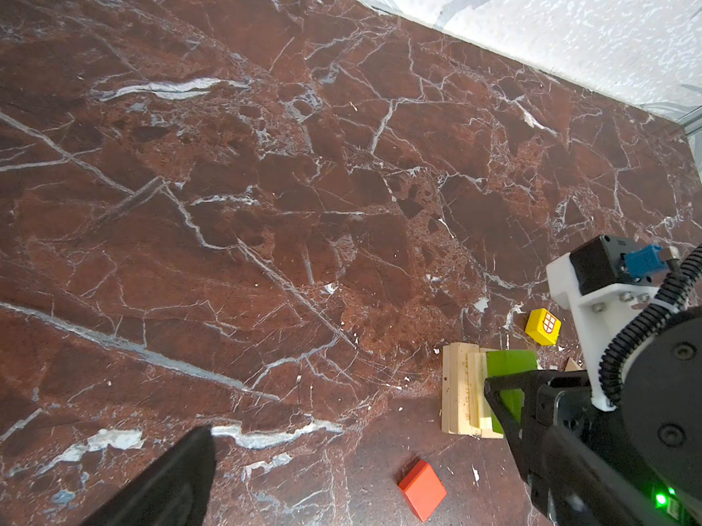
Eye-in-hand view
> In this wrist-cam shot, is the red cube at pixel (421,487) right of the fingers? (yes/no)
Yes
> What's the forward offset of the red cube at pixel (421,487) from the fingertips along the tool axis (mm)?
106 millimeters
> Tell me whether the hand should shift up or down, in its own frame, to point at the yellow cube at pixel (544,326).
Down
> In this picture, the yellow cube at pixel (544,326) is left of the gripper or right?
Right
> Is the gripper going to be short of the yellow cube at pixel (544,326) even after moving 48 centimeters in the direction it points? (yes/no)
No
